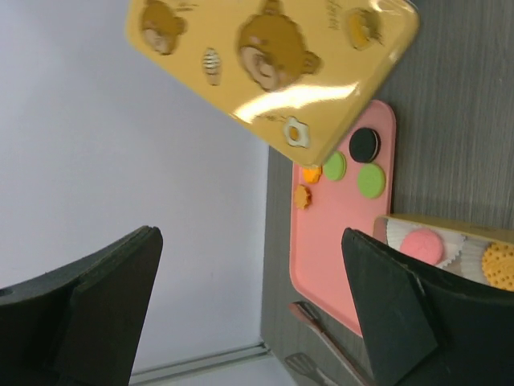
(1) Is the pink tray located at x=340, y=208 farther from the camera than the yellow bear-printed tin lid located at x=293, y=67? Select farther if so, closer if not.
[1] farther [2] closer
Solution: 1
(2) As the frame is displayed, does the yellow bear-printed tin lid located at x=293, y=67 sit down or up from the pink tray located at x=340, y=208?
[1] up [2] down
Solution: 1
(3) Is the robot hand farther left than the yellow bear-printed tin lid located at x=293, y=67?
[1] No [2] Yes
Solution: 2
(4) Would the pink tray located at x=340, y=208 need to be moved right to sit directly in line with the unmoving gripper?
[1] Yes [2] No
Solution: 2
